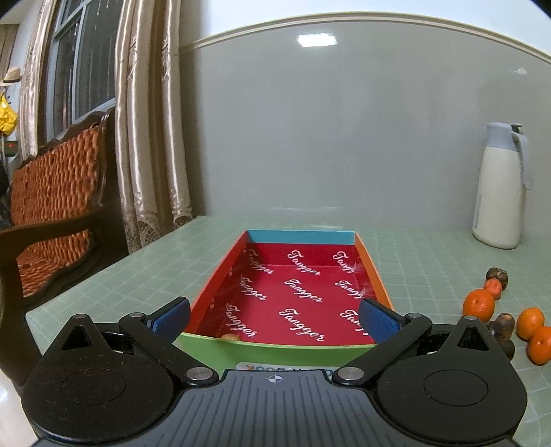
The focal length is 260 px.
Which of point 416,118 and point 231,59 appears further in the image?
point 231,59

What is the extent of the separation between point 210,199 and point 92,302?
1.646 feet

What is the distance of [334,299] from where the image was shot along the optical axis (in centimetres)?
30.1

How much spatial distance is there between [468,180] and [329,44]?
1.552ft

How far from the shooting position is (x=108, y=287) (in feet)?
1.080

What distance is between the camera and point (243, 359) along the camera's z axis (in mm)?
166

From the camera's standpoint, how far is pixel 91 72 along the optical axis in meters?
1.008

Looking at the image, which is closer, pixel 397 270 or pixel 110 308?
pixel 110 308

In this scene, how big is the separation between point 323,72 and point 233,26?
323mm

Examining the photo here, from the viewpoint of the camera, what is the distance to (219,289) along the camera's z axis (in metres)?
0.263

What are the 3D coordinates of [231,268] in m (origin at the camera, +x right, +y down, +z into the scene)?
(-0.053, 0.038, 0.311)

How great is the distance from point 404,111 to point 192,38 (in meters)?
0.663

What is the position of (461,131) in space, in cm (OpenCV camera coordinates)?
(43.8, -25.0, 45.2)

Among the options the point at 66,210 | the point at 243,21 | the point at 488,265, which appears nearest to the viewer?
the point at 488,265

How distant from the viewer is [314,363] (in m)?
0.160

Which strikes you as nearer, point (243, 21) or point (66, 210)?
point (243, 21)

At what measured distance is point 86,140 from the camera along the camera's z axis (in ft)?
2.214

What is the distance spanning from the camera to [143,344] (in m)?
0.071

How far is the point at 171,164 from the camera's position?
2.140 ft

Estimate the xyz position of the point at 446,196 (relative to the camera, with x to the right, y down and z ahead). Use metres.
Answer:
(0.411, -0.099, 0.515)

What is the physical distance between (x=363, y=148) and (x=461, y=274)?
0.363 metres

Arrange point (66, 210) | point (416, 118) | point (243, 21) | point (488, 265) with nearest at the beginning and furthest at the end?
point (488, 265) < point (416, 118) < point (243, 21) < point (66, 210)

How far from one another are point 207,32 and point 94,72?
1.022 m
